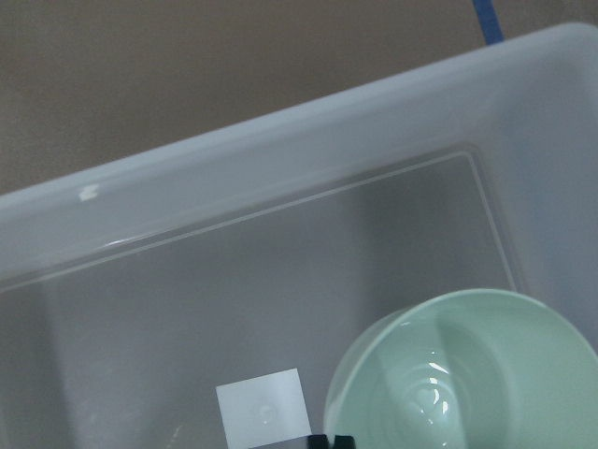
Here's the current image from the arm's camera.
Distance of the point at x=258, y=160 from the lens in centimetres?
Around 19.2 centimeters

How far would I have to move to get from the point at x=35, y=408 to the point at x=93, y=195 in a straight line in centimetres?
Around 12.0 centimeters

Which sits closer to the camera, the point at x=93, y=195 or the point at x=126, y=111, in this frame?
The point at x=93, y=195

Is the point at x=35, y=408 nearer to the point the photo was taken from than the point at x=22, y=215? (Y/N)
N

Can you tell if the point at x=317, y=363 is more than 40 centimeters away from the camera? (Y/N)
N

Tell me the distance between the camera and the point at x=453, y=153. Use centimetres.
Around 21.1 centimeters

Length of the straight line joining the point at x=258, y=160 and the point at x=126, y=111 in centimetres?
Around 8.6 centimeters

